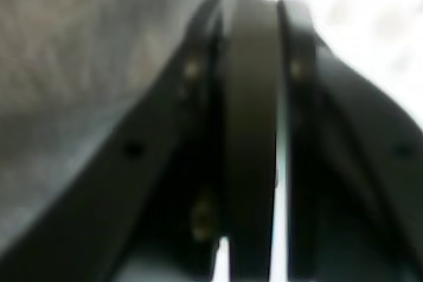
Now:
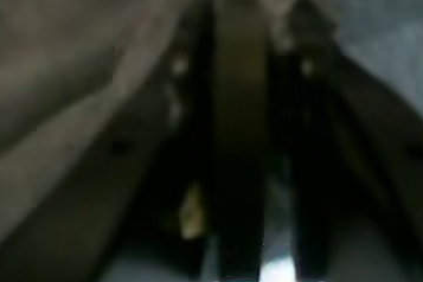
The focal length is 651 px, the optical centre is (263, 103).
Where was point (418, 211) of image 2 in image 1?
on the gripper
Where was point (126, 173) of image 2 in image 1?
on the gripper
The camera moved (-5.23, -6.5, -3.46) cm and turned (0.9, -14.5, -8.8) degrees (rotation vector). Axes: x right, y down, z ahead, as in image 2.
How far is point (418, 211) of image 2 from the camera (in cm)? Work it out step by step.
Same point in image 1: it moves with the camera, so can't triangulate
Depth by eye ~ 7.3 cm
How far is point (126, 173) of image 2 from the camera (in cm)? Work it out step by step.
Same point in image 1: it moves with the camera, so can't triangulate
Depth by eye ~ 8.0 cm
